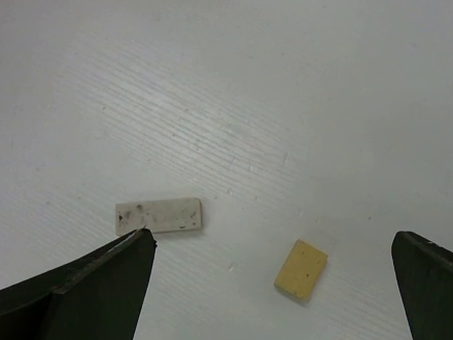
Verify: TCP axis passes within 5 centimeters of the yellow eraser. no
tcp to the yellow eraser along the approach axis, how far 4.6 centimeters
